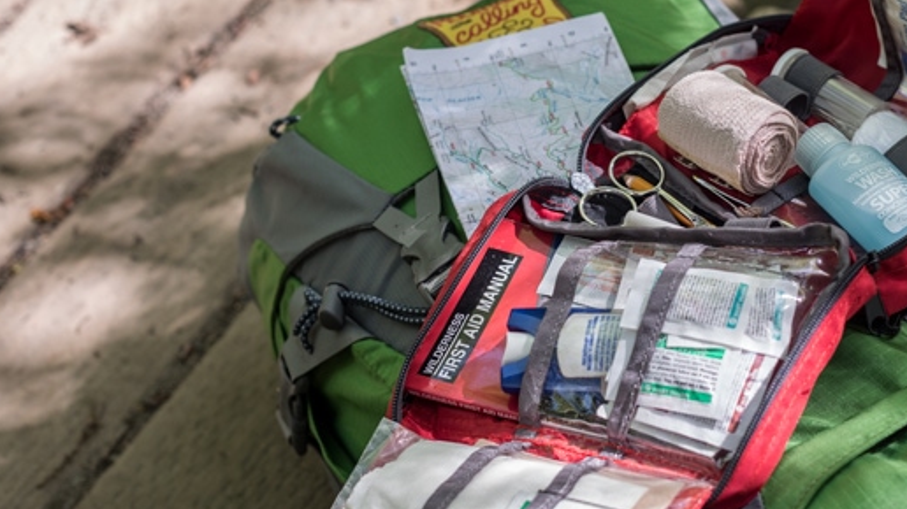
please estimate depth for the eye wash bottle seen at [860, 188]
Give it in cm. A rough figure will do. 117cm
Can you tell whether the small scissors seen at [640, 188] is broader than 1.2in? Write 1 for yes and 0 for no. 1
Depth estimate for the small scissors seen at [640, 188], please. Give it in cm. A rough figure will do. 123cm
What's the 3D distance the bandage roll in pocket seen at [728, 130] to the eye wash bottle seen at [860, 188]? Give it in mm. 96mm
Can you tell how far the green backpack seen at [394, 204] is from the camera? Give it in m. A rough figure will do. 1.28m
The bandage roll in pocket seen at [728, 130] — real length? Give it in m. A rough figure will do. 0.09m
